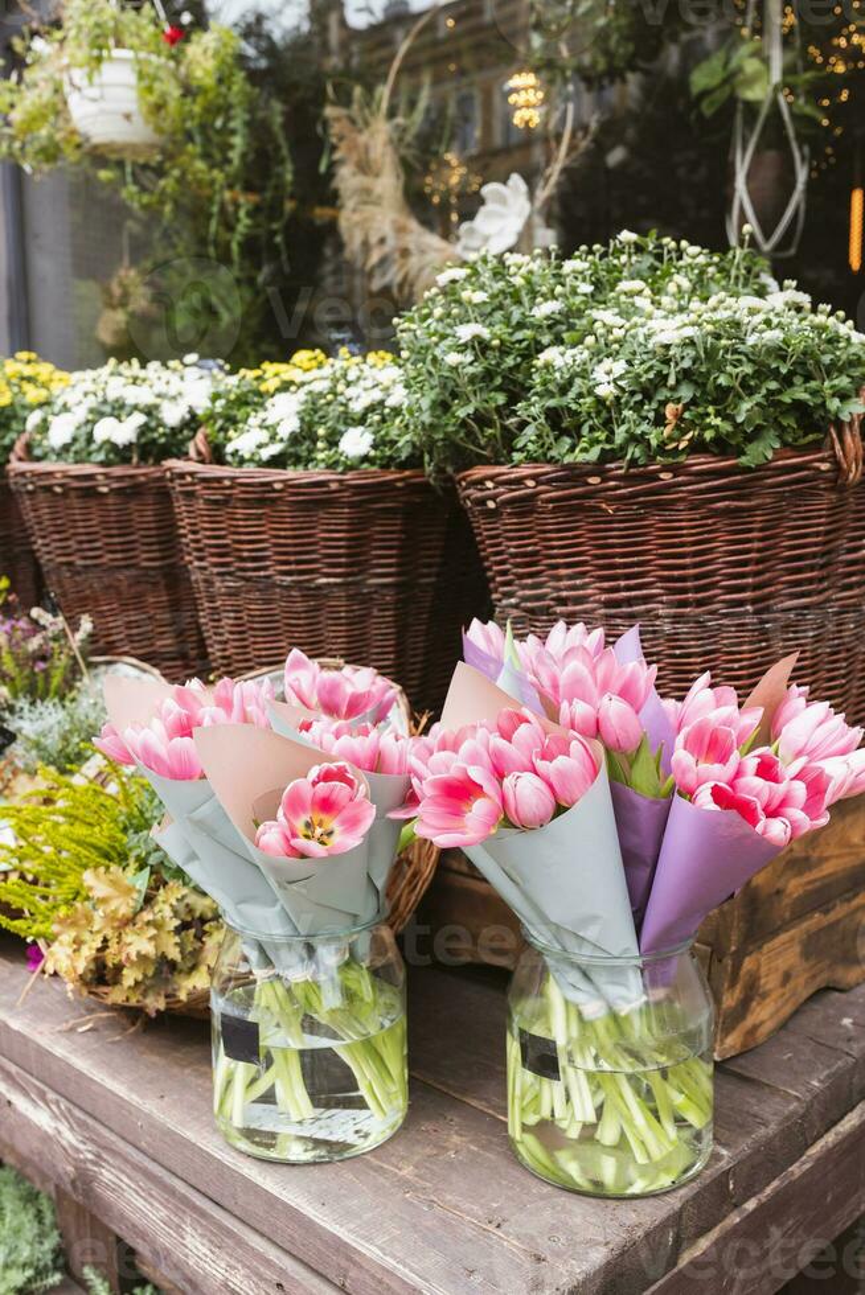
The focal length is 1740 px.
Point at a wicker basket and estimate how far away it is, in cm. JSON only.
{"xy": [329, 570], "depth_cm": 199.8}
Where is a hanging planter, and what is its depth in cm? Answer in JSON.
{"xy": [110, 107], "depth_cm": 329.9}
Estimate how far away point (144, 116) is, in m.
3.362
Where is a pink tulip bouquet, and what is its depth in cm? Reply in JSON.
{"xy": [318, 952], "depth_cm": 142.5}
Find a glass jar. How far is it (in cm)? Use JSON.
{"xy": [611, 1071], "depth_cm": 134.3}
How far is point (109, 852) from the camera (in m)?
1.706
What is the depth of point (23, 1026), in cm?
176.8
